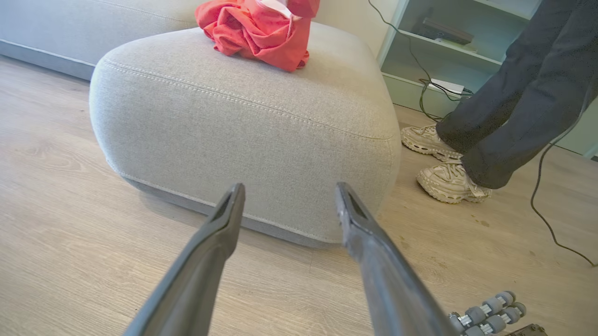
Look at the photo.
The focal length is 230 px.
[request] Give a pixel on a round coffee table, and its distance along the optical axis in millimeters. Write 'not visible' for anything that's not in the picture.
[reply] not visible
